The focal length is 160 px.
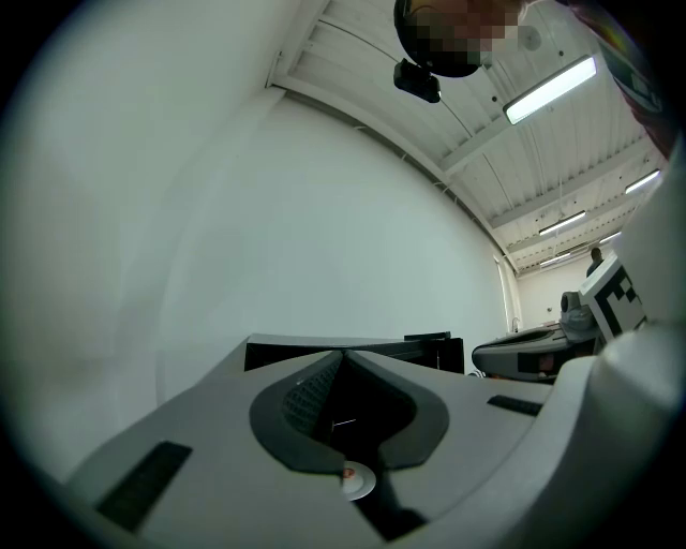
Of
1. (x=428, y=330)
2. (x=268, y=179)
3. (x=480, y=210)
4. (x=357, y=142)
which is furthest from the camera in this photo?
(x=480, y=210)

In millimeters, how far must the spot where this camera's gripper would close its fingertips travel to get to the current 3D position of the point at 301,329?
499

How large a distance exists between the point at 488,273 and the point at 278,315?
239.9 cm

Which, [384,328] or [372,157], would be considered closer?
[384,328]

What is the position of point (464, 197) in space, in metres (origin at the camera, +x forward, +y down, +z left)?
(1.634, -0.933, -1.539)

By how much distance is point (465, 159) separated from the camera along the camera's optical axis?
132.5 cm

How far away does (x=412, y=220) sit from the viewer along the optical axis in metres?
1.10

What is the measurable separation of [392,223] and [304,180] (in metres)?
0.58

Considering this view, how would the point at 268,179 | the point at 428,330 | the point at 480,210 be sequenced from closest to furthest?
the point at 268,179 → the point at 428,330 → the point at 480,210

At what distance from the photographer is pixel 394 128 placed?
1180 millimetres

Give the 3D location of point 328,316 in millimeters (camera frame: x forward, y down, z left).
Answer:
(619, 175, 51)

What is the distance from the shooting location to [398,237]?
3.131ft

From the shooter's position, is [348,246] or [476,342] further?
[476,342]

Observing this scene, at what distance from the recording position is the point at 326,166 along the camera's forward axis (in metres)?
0.86

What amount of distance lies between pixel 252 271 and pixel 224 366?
1.078 ft

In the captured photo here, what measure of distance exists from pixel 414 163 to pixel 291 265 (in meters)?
1.71

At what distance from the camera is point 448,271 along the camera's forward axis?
3.756 feet

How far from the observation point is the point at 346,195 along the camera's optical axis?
2.821 feet

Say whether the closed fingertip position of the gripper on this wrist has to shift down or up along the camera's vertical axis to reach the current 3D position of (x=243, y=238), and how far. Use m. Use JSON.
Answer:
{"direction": "up", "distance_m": 0.180}

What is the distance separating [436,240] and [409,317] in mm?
744

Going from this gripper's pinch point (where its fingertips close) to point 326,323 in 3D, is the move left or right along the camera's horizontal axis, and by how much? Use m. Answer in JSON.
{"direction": "left", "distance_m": 0.067}

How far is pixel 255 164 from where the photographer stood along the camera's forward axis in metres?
0.65

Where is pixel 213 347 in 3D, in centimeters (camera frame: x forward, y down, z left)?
(40.8, 24.1, 40.5)

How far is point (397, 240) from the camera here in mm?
940

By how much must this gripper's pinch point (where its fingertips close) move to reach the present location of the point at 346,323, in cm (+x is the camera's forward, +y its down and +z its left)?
(53.6, 15.6, -1.3)

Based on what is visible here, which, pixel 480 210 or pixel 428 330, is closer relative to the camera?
pixel 428 330

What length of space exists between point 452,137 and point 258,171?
1865 mm
